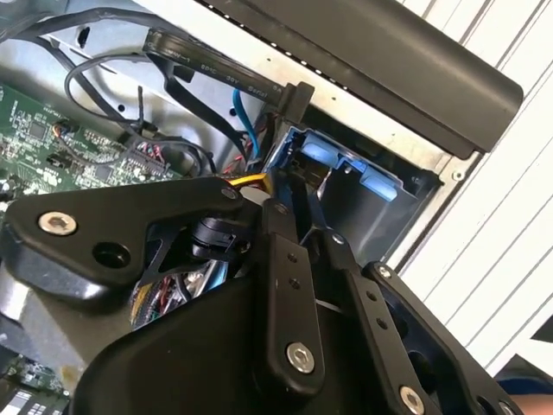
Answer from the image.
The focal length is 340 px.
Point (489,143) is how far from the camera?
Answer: 5.4 inches
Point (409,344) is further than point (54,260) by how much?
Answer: 1.5 inches
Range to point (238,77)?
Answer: 4.5 inches
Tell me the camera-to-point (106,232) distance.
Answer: 2.9 inches
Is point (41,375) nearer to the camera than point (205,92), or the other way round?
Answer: point (205,92)
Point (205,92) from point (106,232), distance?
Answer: 5.5 inches
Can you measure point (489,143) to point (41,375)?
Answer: 17.4 inches
